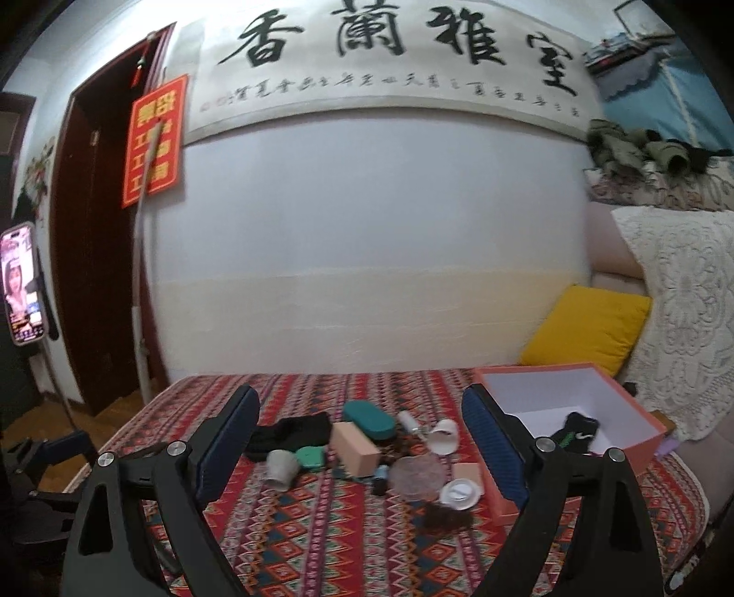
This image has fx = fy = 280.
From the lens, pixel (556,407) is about 58 centimeters away.
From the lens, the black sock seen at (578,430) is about 46 centimeters away.
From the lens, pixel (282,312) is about 90 centimeters away.
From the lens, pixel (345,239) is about 85 centimeters away.
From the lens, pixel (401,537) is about 32 centimeters away.
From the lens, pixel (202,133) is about 76 centimeters away.
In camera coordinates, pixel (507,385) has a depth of 58 centimeters.
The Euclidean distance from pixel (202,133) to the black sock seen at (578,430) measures 145 centimeters.
